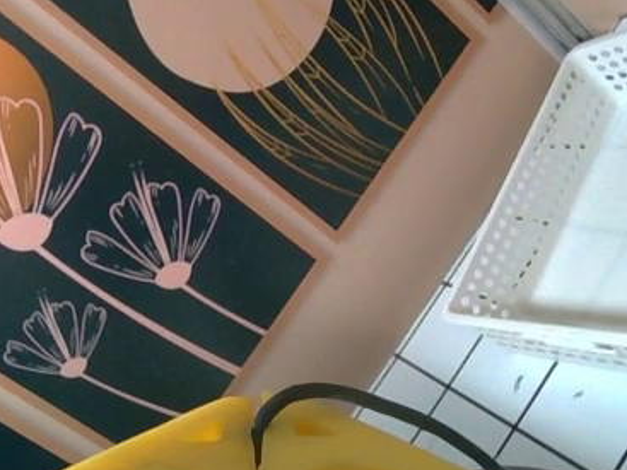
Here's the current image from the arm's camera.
viewer distance to the surface at (263, 224) ... 80.0 centimetres.
the surface at (263, 224) ↔ the surface at (31, 113) distance ... 29.0 centimetres.
spatial distance the surface at (246, 395) to the surface at (87, 246) ... 26.0 centimetres.
distance between the surface at (359, 342) and the surface at (224, 387) ... 17.8 centimetres.
distance camera to the surface at (246, 395) ... 81.4 centimetres.
measured depth of the surface at (306, 31) ... 79.2 centimetres.
the surface at (359, 342) z distance from camera ... 86.4 centimetres.
nearer to lens (the surface at (224, 387) / the surface at (31, 113)) ... The surface at (31, 113).
